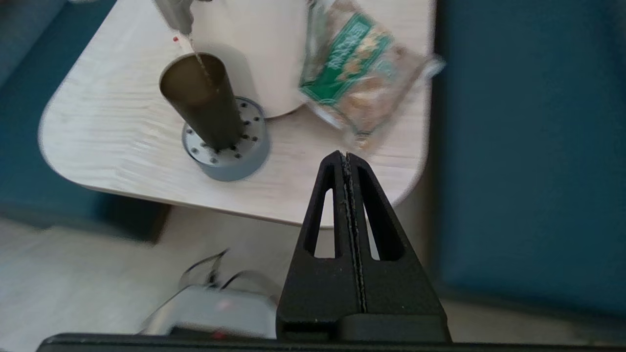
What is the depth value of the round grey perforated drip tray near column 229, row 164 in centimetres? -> 42.8 centimeters
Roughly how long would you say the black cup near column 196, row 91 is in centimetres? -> 12.1 centimeters
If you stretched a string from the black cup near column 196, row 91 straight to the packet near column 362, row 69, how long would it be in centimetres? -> 23.2 centimeters
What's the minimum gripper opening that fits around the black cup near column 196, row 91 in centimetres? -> 7.1 centimeters
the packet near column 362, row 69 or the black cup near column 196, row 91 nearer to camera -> The black cup
